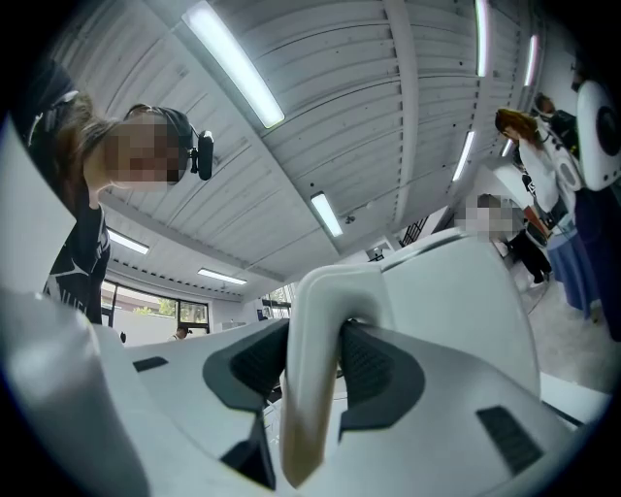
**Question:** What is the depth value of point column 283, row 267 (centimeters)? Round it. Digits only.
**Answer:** 397

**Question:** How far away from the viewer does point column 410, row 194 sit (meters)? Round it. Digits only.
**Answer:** 2.84

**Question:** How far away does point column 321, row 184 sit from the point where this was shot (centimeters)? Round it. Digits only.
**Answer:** 213

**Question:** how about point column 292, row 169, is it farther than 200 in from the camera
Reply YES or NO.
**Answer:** NO

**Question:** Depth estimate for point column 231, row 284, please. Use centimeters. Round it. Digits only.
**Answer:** 391

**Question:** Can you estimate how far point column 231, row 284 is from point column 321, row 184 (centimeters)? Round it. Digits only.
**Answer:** 370

